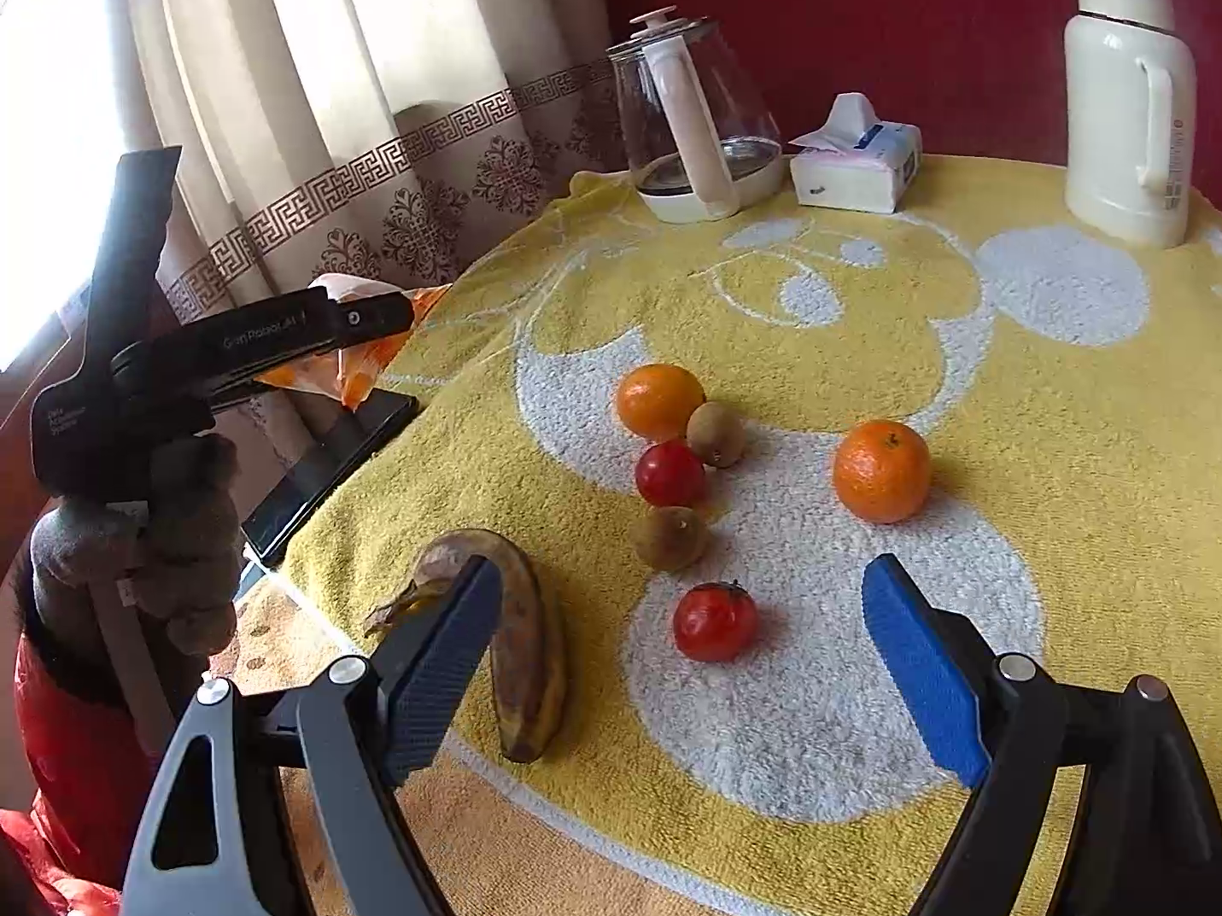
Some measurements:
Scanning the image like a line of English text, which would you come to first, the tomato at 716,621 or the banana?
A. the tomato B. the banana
B.
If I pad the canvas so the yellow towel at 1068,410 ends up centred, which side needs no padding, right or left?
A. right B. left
B.
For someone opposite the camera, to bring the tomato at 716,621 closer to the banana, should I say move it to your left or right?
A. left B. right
B.
